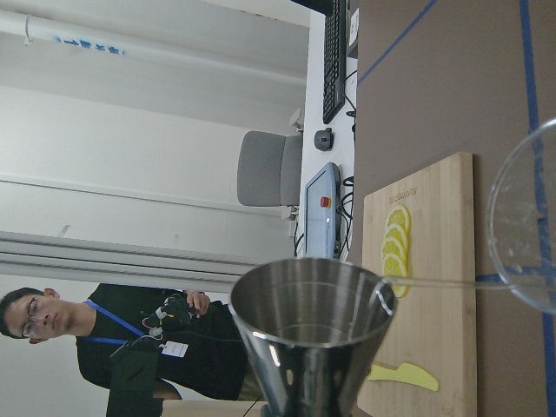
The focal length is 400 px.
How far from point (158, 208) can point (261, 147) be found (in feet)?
2.622

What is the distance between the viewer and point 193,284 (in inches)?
25.15

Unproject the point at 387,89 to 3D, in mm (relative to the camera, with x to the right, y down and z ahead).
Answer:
(184, -205, 680)

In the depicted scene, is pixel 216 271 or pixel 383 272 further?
pixel 216 271

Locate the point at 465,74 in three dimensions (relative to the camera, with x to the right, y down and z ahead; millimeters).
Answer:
(226, -165, 488)

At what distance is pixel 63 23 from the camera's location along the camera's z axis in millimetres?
2318

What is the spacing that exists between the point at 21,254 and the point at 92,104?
226.4 cm

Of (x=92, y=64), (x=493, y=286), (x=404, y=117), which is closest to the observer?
(x=493, y=286)

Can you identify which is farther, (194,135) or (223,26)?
(194,135)

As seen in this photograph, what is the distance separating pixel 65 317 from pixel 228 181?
1488 mm

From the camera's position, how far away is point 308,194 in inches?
50.31

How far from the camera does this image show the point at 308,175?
4.570 feet

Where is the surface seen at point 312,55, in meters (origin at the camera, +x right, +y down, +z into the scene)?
(0.129, -0.596, 1.545)

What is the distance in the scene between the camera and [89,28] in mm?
2344

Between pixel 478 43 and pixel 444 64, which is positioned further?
pixel 444 64

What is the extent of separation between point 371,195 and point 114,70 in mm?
2509

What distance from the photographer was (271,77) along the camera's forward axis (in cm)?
257.6

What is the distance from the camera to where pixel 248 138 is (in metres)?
2.314

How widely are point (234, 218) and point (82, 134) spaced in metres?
1.091

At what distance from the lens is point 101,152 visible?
255.9 centimetres

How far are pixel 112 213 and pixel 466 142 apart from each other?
7.856ft

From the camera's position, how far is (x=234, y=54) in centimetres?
254.8

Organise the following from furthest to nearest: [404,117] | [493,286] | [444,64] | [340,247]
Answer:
[340,247] → [404,117] → [444,64] → [493,286]
